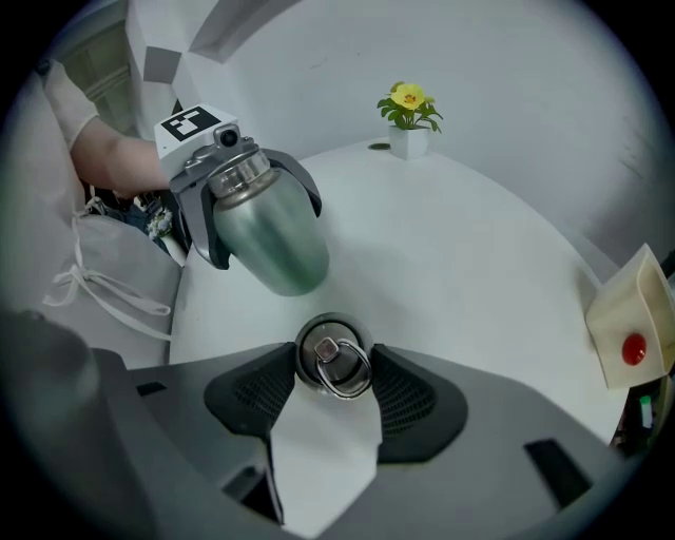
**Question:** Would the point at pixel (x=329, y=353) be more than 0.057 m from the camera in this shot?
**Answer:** Yes.

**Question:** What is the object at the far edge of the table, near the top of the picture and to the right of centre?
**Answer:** It is a small plant with a yellow flower in a white pot.

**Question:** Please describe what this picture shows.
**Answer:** A wide-angle view over a white table shows one gripper holding a green metallic bottle, a nearer gripper holding a round metallic piece with a ring, a small potted plant, and a cream-coloured container with a red spot.

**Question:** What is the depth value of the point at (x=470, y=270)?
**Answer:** Roughly 0.140 m.

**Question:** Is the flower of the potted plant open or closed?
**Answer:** The flower is open.

